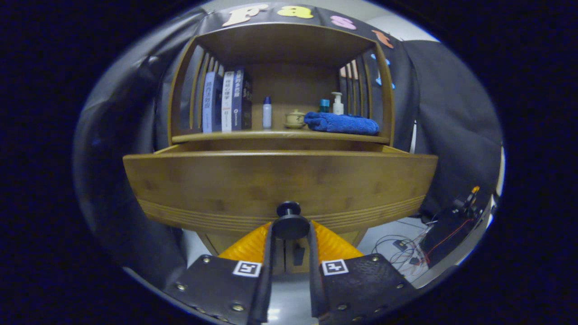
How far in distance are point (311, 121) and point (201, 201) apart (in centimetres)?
35.3

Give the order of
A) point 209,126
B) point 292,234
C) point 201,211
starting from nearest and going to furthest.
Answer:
point 292,234, point 201,211, point 209,126

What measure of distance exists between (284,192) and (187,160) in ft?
0.377

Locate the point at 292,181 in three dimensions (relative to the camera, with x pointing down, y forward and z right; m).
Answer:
(0.015, 0.149, 0.001)

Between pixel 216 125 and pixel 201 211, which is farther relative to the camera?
pixel 216 125

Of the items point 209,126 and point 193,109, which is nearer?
point 193,109

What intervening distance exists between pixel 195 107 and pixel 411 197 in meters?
0.567

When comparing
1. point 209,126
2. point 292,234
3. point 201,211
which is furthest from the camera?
point 209,126

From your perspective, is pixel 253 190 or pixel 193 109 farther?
pixel 193 109

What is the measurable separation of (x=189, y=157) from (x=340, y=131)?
0.316 meters

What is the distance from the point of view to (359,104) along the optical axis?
43.1cm

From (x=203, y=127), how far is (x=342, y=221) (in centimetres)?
47.3

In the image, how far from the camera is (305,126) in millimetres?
528

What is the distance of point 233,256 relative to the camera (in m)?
0.079

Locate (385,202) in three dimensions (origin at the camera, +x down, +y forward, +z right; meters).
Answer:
(0.054, 0.172, 0.132)

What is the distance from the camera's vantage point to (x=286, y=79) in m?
0.538

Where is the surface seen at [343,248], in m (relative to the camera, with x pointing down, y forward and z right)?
(0.069, 0.091, 0.039)

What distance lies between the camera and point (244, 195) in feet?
0.498

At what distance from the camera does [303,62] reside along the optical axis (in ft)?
1.607

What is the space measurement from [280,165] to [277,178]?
16 millimetres

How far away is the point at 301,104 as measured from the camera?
58.7 centimetres

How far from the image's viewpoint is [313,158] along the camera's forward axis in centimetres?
14.2

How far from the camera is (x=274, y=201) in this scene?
156mm
